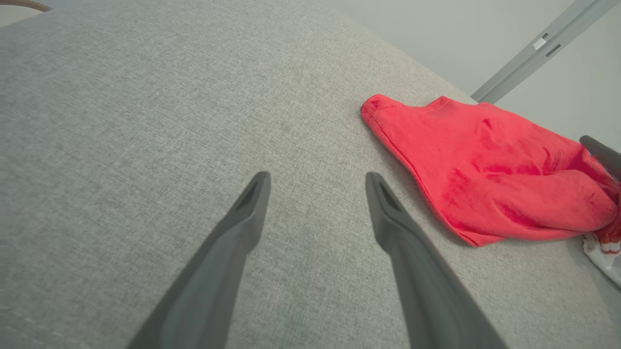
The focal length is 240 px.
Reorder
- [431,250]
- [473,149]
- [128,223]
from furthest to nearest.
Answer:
[473,149]
[128,223]
[431,250]

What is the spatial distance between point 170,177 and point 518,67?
832mm

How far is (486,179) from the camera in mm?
207

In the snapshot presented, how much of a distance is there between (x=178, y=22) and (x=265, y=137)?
0.136 m

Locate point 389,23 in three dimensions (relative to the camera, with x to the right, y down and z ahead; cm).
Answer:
(20.8, -37.9, 61.6)

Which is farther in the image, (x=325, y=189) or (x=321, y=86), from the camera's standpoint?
(x=321, y=86)

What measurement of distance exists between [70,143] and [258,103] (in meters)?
0.109

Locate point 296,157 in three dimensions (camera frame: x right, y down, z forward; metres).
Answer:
(-0.010, -0.006, 0.161)

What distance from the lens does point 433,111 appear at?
236 millimetres

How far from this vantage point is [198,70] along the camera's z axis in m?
0.170

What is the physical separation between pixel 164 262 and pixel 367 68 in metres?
0.264

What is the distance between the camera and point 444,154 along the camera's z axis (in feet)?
0.676

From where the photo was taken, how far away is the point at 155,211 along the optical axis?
11.6 cm

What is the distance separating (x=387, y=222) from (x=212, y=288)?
57mm

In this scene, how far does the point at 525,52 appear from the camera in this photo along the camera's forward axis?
0.575 m

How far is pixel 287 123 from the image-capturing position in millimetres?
174

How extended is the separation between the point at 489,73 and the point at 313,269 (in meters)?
0.762

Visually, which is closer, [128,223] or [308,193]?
[128,223]

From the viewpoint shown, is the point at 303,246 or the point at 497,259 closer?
the point at 303,246

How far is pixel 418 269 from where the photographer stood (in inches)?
2.55

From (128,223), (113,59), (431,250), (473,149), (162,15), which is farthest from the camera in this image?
(473,149)

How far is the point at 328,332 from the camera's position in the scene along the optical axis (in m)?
0.120

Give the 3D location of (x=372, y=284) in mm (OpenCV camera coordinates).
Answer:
(36, 70, 138)
